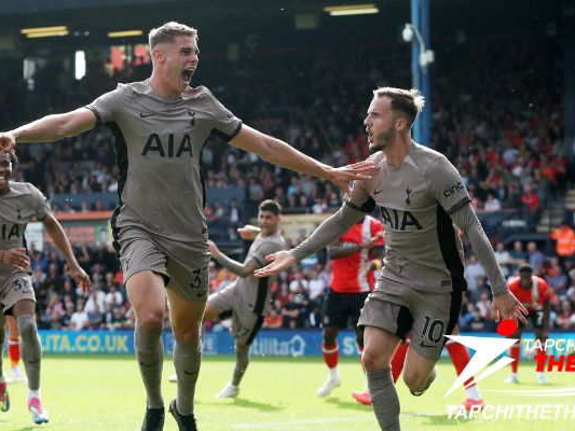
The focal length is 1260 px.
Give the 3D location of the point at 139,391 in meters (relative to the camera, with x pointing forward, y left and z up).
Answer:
(16.14, 1.90, -2.26)

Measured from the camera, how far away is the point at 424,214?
845cm

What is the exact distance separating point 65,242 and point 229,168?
26.4 m

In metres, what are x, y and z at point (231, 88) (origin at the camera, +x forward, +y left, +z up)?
(44.06, 1.96, 4.43)

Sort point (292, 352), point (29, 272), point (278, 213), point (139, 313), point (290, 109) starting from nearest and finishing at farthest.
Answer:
point (139, 313)
point (29, 272)
point (278, 213)
point (292, 352)
point (290, 109)

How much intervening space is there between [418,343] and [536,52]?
3255 centimetres

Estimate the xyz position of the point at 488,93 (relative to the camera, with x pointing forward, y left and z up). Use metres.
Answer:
(38.80, -6.14, 3.75)

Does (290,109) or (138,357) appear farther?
(290,109)

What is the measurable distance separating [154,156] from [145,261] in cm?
72

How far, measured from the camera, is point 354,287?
51.5ft

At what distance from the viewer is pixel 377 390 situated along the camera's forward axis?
8081mm

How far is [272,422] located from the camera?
11.6 m

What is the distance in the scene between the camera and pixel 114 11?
39.9 metres

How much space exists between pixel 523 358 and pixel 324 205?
8.15m

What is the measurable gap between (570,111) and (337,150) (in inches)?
283

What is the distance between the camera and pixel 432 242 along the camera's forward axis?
8.52m

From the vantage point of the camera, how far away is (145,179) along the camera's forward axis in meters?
8.43

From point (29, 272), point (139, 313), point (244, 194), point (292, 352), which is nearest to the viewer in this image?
point (139, 313)

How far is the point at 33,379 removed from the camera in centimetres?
1126

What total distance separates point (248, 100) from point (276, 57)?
2.99 meters

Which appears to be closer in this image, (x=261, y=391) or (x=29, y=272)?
(x=29, y=272)

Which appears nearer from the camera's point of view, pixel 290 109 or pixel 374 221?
pixel 374 221

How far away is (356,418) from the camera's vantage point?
1201cm
